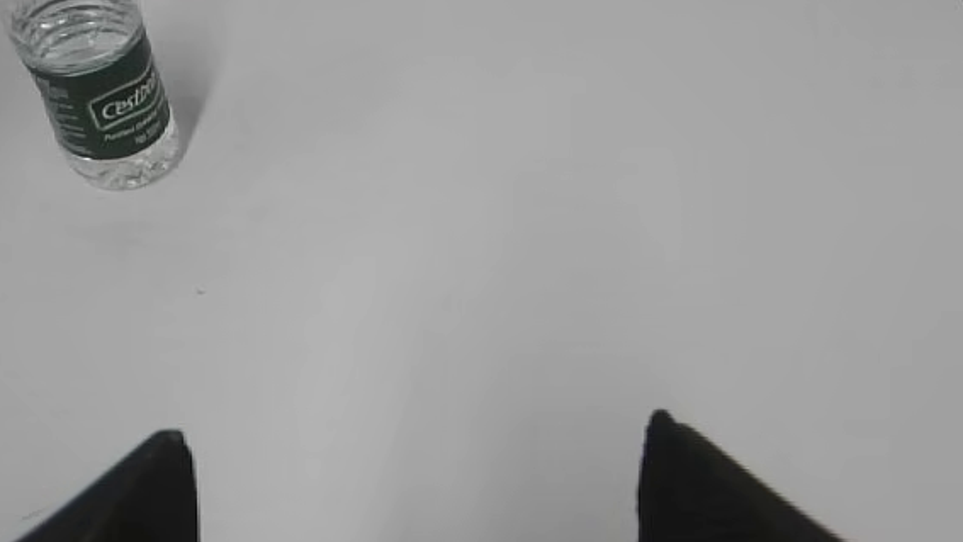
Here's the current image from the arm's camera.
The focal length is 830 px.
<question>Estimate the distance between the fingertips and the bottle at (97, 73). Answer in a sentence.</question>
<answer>The bottle at (97, 73) sits 314 millimetres from the gripper's fingertips.</answer>
